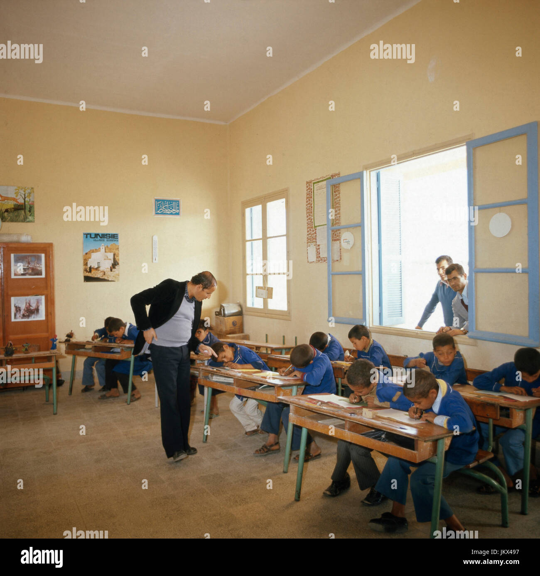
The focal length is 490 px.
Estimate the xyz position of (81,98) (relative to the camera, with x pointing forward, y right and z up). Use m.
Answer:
(7.72, -2.95, 2.97)

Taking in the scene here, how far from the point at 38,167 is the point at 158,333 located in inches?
197

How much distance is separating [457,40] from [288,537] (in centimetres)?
456

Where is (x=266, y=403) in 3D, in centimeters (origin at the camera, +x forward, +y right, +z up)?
(426, -3, -100)

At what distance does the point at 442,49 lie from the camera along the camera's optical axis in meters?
4.88

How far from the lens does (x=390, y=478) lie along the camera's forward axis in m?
2.96

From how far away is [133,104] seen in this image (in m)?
8.02

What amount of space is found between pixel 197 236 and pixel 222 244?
0.51 meters

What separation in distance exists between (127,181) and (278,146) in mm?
2638

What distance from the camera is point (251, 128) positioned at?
834cm

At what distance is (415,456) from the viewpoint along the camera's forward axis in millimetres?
2496

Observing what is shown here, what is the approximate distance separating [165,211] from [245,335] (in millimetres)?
2554

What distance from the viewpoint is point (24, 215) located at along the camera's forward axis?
24.6 feet

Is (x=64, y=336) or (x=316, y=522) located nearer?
(x=316, y=522)

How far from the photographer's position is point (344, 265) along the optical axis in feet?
20.3

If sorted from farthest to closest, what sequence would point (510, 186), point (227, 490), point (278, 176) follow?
1. point (278, 176)
2. point (510, 186)
3. point (227, 490)

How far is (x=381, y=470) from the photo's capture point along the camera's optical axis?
3.93m

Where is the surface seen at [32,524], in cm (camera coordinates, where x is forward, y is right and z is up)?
(309, -149, -148)

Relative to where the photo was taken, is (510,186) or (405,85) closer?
(510,186)

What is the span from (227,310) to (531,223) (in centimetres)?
544

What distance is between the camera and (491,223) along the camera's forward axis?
14.3ft

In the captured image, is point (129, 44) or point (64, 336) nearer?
point (129, 44)
